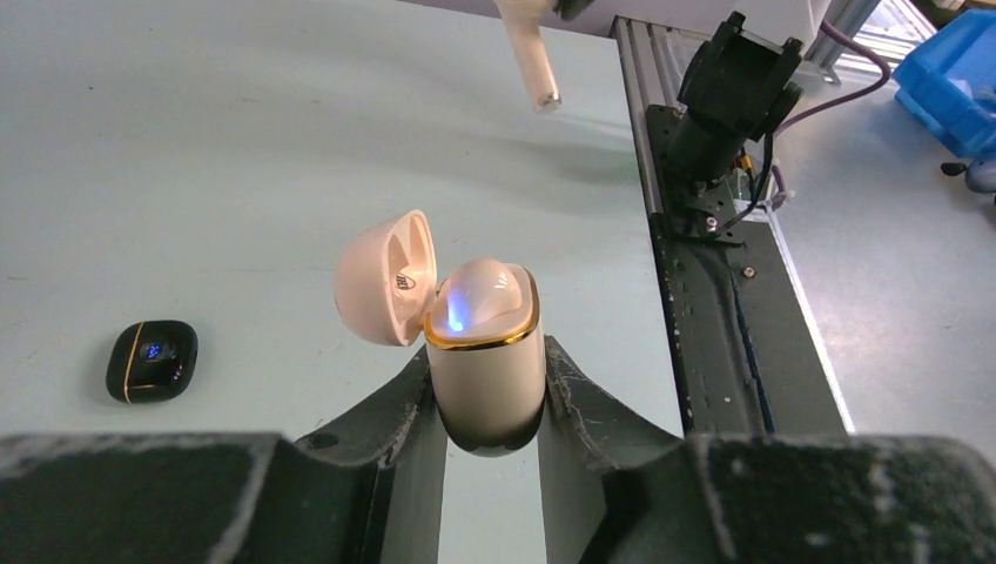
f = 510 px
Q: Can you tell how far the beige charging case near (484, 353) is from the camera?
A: 8.9 centimetres
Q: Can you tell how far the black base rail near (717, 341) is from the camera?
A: 39.6 centimetres
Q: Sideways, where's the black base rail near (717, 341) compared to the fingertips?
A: 17.1 centimetres right
